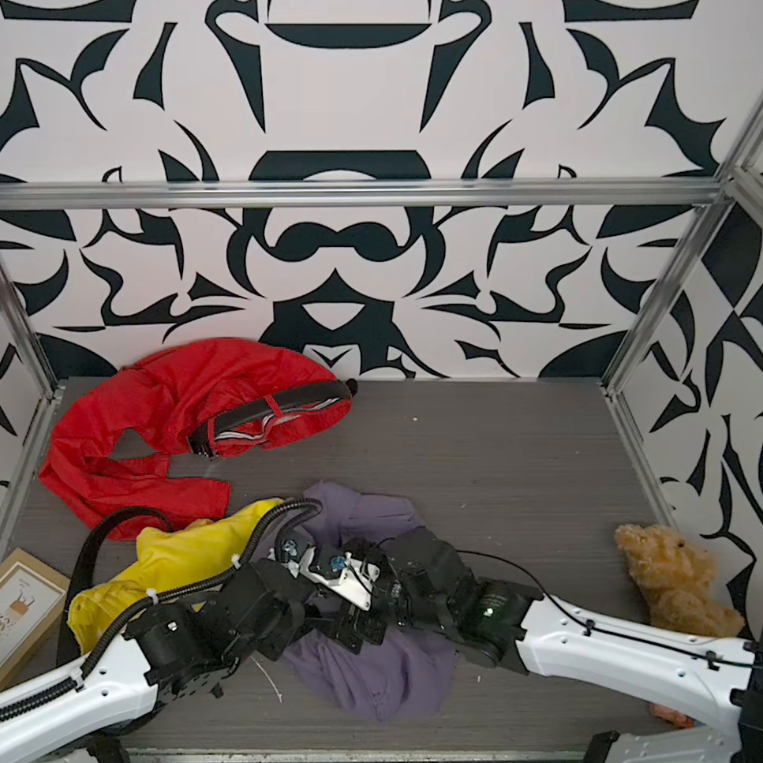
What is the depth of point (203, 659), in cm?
54.7
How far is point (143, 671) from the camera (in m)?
0.51
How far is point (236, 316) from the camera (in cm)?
114.2
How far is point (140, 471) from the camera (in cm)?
106.5
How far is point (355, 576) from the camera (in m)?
0.65
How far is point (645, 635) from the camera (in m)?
0.51
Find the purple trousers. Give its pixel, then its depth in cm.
(406, 671), 79.1 cm
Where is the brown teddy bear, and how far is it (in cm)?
(674, 574), 87.7 cm
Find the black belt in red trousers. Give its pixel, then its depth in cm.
(202, 441), 103.1 cm
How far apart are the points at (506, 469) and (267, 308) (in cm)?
54.3
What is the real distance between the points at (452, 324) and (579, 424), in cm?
32.2
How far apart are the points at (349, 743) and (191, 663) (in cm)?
37.8
